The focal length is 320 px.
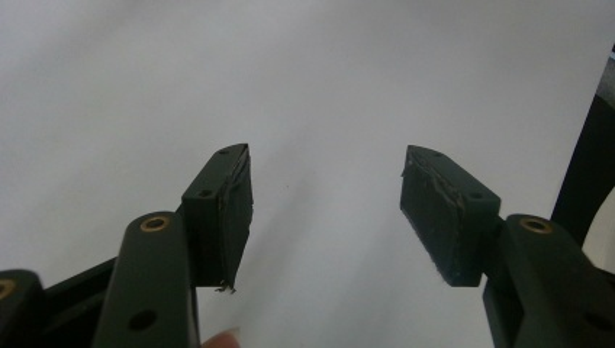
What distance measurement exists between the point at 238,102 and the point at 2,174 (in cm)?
11.5

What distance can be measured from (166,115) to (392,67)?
0.14 metres

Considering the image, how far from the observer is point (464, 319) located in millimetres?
158

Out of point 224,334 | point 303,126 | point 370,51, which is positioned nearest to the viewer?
point 224,334

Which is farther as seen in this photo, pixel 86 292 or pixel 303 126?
pixel 303 126

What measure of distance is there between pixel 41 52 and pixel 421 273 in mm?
233

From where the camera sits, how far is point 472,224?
77mm

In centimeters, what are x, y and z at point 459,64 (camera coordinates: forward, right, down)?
(21.9, 10.6, -7.7)

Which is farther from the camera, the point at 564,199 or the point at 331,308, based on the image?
the point at 564,199

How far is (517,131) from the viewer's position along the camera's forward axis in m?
0.21

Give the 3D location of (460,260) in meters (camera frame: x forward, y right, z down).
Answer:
(0.081, 0.040, 0.022)

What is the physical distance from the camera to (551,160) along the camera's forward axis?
204 mm

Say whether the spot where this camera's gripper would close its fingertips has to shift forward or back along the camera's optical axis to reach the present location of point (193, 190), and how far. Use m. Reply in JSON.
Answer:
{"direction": "back", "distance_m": 0.027}

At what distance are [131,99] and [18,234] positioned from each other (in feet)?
0.26

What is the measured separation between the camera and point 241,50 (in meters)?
0.19

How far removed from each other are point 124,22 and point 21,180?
0.10m

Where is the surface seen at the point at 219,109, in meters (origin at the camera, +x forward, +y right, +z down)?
(0.175, -0.049, -0.036)

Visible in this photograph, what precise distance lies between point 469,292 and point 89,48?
245mm

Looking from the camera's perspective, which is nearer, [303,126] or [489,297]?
[489,297]

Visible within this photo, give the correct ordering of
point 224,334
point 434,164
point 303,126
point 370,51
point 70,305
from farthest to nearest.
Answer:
point 370,51 → point 303,126 → point 224,334 → point 434,164 → point 70,305

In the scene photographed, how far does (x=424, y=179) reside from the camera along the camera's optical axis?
0.10m

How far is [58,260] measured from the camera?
0.14 metres

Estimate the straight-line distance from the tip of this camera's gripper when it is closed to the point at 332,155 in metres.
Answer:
0.07

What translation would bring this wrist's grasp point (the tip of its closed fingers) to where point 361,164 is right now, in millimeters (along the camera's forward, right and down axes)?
(70, 26, -1)

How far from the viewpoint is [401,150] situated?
186mm

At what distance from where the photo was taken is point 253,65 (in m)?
0.19

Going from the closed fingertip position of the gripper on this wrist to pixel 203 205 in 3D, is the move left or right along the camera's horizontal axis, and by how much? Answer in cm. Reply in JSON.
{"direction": "left", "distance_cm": 3.0}
